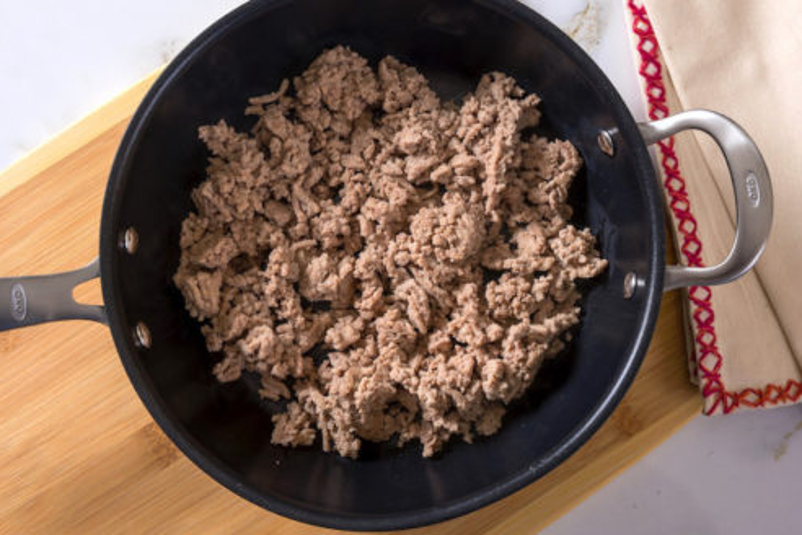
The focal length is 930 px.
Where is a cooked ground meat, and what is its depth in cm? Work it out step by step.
Pixel: (383, 253)
Endpoints: (181, 247), (605, 263)
Span in pixels = √((605 − 181)² + (263 − 247)²) = 424 px
Physical span ≈ 24.9 cm
Distance from the camera = focal length × physical span / span in pixels = 930 × 24.9 / 424 = 54.6 cm
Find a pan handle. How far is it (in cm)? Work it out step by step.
Pixel: (744, 194)
Endpoints: (711, 111), (737, 278)
Span in pixels = √((737 − 711)² + (278 − 111)²) = 169 px
Physical span ≈ 8.6 cm
Distance from the camera = focal length × physical span / span in pixels = 930 × 8.6 / 169 = 47.3 cm
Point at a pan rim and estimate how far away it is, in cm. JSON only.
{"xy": [432, 511], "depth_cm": 47.7}
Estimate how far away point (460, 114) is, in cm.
56.0
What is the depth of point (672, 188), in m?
0.538
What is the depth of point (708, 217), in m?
0.540
